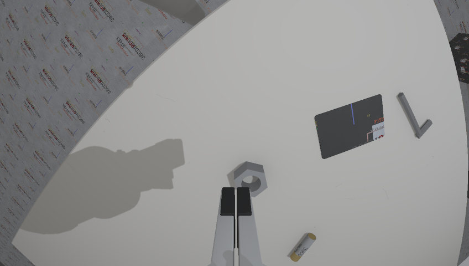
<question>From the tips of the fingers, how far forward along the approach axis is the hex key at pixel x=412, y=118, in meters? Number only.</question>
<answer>0.115</answer>
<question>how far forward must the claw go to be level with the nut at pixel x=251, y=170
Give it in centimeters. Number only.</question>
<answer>10.0</answer>
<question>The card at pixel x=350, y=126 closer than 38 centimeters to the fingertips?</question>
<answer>yes</answer>
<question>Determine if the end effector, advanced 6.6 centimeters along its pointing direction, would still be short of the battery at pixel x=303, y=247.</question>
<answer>yes</answer>
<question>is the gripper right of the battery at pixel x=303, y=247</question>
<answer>no</answer>
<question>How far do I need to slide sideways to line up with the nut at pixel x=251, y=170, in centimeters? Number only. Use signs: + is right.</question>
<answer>1.6</answer>
